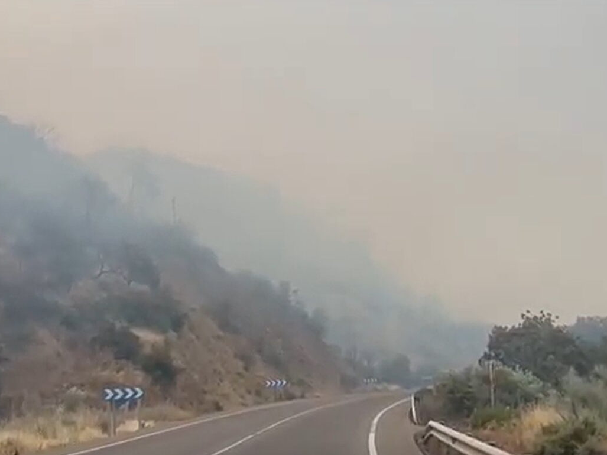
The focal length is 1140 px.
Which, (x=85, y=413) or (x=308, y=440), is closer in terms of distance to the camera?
(x=308, y=440)

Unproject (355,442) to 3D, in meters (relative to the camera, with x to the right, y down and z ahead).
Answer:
(1.17, 4.83, 25.55)

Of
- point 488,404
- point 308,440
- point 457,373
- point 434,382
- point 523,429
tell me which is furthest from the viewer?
point 434,382

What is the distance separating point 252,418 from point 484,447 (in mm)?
26737

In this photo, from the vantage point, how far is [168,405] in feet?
173

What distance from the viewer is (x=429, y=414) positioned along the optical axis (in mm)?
37500

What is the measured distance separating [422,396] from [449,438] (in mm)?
29304

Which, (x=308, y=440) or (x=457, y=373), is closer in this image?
(x=308, y=440)

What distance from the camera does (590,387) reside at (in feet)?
86.0

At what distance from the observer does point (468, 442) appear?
16.9 m

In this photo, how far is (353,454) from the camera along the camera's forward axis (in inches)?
861

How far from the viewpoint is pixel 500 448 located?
19.0 m

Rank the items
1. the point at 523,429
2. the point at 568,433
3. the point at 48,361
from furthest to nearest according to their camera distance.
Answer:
the point at 48,361, the point at 523,429, the point at 568,433

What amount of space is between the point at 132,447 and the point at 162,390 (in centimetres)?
3829

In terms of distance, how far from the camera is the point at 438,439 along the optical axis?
21.6 meters

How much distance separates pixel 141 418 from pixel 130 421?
2.87m

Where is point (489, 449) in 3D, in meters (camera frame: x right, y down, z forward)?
(2.47, 2.96, 15.15)

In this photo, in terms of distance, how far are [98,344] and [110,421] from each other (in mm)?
35880

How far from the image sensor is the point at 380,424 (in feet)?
113

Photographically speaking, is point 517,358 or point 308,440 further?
point 517,358

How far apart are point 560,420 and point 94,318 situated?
59415mm

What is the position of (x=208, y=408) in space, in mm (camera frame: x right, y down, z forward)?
(-4910, 9373, 58969)

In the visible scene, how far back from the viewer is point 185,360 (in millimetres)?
72500
